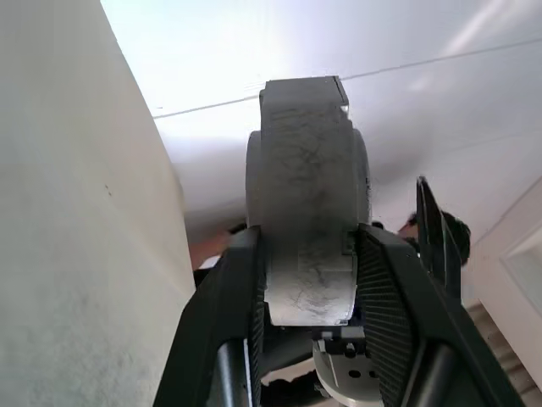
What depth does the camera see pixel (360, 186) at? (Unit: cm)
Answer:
10.4 cm
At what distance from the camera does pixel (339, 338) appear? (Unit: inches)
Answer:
7.1 in
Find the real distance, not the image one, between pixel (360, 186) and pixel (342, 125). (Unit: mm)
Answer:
21 mm
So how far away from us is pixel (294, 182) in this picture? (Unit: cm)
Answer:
10.1 cm
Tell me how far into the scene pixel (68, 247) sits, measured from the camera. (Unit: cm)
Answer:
23.5 cm
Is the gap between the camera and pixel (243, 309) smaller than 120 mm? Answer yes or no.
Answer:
yes
